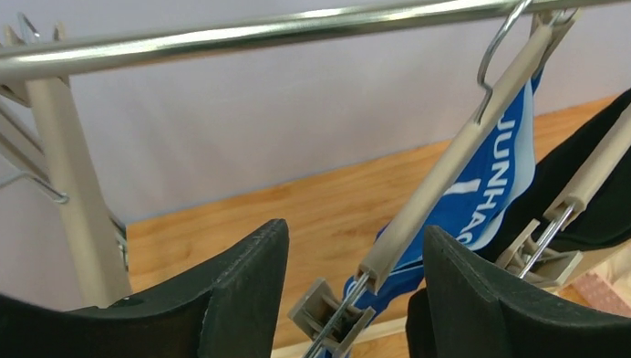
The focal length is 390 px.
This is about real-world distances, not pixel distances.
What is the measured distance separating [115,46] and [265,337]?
9.6 cm

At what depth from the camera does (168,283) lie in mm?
90

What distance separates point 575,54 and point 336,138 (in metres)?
0.471

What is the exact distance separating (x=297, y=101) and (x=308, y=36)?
18.34 inches

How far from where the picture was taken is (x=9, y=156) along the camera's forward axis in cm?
49.0

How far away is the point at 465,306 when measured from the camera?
0.083 meters

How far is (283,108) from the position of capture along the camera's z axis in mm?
588

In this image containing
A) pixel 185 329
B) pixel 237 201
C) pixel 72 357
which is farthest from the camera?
pixel 237 201

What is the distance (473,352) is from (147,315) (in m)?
0.061

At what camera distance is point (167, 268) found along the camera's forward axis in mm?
667

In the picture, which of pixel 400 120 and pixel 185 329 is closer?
pixel 185 329

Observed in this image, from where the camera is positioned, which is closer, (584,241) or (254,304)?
(254,304)

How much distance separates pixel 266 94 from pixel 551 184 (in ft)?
1.269

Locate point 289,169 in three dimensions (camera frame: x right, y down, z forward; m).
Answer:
(-0.045, -0.017, 0.719)

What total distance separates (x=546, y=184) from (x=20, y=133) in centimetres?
56.1

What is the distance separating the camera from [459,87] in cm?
66.5

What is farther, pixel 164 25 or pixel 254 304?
pixel 164 25

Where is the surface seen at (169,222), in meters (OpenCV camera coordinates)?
(-0.253, 0.076, 0.711)

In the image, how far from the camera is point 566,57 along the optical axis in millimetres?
685

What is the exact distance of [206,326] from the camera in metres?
0.075

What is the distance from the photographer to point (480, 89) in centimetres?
69.0

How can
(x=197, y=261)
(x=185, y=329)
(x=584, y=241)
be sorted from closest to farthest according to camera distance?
1. (x=185, y=329)
2. (x=584, y=241)
3. (x=197, y=261)

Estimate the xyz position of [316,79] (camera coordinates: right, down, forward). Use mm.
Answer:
(3, -140, 561)
